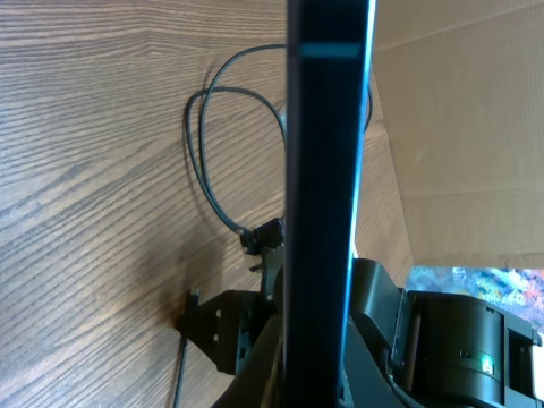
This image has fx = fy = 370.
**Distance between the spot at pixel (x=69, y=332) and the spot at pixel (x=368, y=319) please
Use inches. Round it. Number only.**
9

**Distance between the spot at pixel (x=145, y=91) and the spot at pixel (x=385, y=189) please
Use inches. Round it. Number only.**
26

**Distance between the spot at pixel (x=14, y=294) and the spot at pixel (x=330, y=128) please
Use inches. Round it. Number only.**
12

